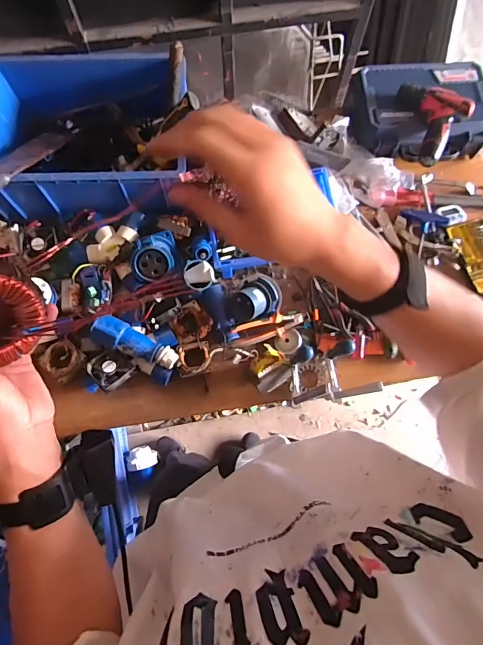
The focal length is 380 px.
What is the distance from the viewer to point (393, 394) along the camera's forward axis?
63.64 inches

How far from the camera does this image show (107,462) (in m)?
0.358

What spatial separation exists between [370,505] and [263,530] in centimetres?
10.4

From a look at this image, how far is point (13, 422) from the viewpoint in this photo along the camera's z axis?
0.980 feet

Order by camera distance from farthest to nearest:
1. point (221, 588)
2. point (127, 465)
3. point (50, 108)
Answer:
1. point (127, 465)
2. point (50, 108)
3. point (221, 588)

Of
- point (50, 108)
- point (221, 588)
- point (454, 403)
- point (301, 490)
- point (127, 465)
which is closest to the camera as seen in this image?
point (221, 588)

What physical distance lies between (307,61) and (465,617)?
159.4 cm

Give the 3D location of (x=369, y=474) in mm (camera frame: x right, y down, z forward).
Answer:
(135, 161, 405)

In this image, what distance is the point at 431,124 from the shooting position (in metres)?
0.999

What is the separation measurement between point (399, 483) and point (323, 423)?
1.258m

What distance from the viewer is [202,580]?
0.303 meters

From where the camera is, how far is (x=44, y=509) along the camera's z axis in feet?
1.055

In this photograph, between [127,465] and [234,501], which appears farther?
[127,465]

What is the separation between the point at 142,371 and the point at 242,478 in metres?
0.469

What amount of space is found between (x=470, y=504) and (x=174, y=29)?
1165 mm

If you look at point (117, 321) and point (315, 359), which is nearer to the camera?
point (117, 321)

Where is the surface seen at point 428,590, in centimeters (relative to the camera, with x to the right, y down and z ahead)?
(11.2, 16.1, 23.1)

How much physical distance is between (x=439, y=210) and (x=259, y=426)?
1.007 m

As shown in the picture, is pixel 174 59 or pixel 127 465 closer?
pixel 174 59

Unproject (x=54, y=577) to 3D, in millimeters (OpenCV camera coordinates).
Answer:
(-160, 218, 328)

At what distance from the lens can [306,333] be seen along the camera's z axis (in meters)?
0.935

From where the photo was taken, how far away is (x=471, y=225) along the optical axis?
1041 millimetres

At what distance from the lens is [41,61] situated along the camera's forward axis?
963mm
